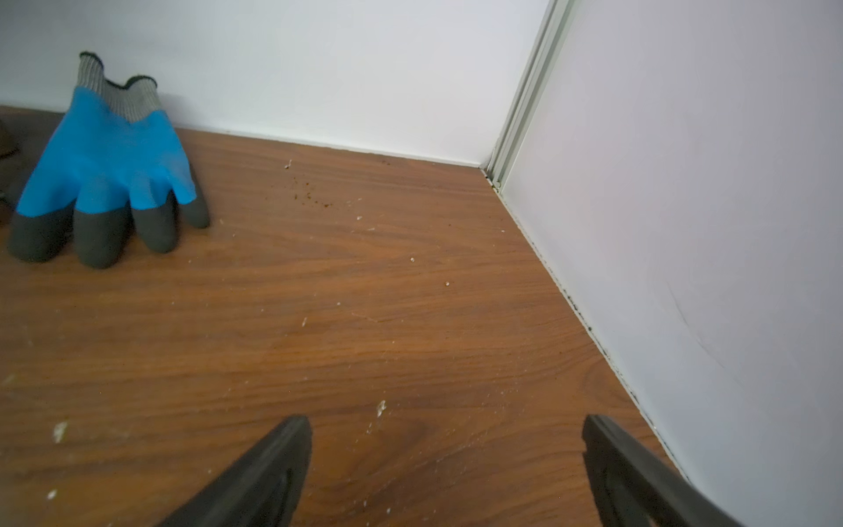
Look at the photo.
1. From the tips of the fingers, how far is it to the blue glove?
~0.360 m
